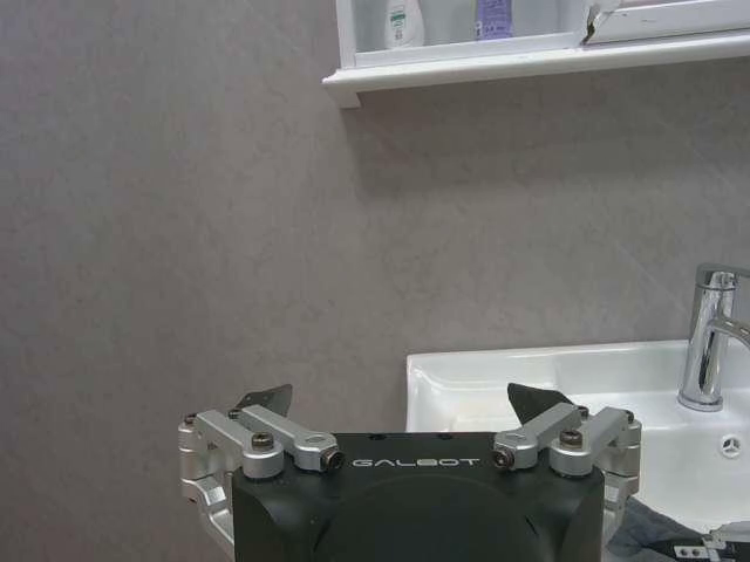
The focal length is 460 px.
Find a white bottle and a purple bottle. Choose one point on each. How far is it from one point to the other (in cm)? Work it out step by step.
White bottle: pixel (403, 22), depth ≈ 53.7 cm
Purple bottle: pixel (495, 18), depth ≈ 53.4 cm
Gap in the image plane ≈ 10.7 cm
Depth gap = 53.7 − 53.4 = 0.3 cm
Distance = √(gap in the image plane² + depth gap²) = √(10.7² + 0.3²) = 10.7 cm
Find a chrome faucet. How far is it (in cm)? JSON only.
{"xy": [713, 342], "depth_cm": 58.6}
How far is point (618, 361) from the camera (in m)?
0.661
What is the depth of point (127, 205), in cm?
69.0
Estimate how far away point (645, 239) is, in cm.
65.2
